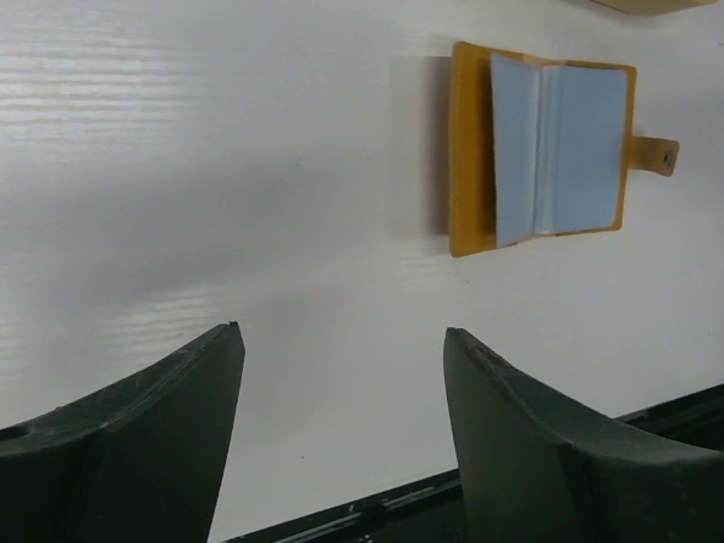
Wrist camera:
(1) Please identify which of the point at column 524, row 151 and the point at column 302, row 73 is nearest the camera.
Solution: point at column 302, row 73
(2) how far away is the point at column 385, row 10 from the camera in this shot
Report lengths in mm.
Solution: 257
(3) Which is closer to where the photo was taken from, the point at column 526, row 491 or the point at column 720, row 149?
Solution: point at column 526, row 491
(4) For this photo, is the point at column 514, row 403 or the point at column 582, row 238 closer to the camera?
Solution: point at column 514, row 403
